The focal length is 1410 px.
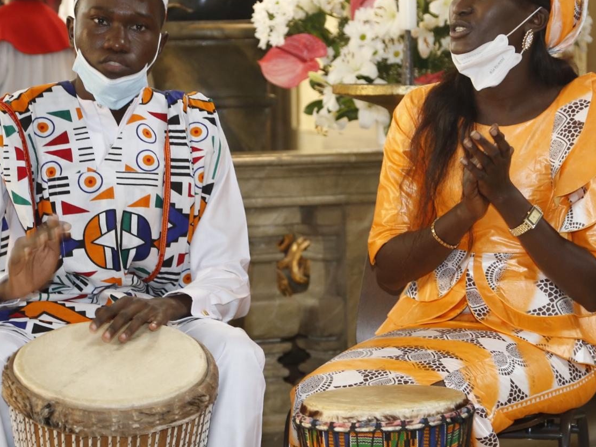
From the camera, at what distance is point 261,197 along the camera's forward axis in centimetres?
452

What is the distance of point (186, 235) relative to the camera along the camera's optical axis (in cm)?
318

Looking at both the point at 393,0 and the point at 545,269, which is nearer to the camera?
the point at 545,269

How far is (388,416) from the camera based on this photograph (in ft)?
8.42

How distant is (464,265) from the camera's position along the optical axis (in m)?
3.19

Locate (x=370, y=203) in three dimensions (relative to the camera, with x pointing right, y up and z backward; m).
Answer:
(0.24, 0.07, -4.62)

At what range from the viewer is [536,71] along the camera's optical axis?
3.23 m

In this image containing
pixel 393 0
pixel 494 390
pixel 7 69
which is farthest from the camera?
pixel 7 69

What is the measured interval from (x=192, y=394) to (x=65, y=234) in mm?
487

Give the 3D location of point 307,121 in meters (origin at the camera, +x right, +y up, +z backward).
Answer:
(0.06, 0.71, -9.85)

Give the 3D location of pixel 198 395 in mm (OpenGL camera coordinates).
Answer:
(-185, -320, -2641)

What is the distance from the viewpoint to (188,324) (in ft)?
9.99

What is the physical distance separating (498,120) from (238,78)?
4094 millimetres

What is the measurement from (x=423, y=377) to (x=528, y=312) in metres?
0.33

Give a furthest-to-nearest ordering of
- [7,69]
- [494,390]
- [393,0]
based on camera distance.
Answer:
1. [7,69]
2. [393,0]
3. [494,390]

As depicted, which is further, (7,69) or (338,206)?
(7,69)

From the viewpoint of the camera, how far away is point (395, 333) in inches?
126

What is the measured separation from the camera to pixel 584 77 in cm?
327

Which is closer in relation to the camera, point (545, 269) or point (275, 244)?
point (545, 269)

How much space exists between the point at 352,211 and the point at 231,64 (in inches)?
105

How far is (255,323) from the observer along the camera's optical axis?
458 centimetres

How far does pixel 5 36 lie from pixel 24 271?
312 centimetres

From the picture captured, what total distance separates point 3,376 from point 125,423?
0.29 metres
